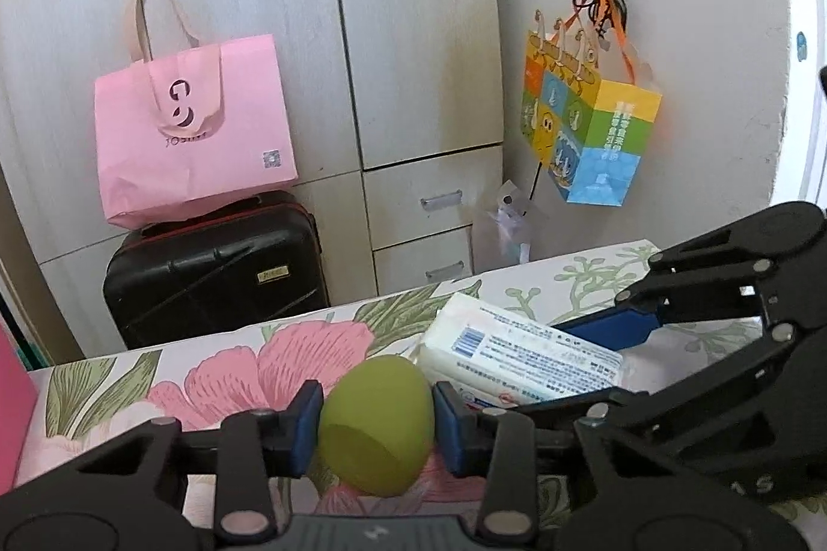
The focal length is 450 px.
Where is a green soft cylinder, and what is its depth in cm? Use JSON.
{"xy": [375, 428], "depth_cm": 12.2}
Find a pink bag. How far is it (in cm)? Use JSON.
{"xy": [192, 127], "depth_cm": 62.1}
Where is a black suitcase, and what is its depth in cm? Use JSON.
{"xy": [246, 263], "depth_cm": 64.5}
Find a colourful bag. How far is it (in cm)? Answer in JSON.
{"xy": [586, 125], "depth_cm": 52.8}
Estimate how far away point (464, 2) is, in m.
0.769
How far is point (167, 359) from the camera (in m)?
0.213
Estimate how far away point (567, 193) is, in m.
0.602
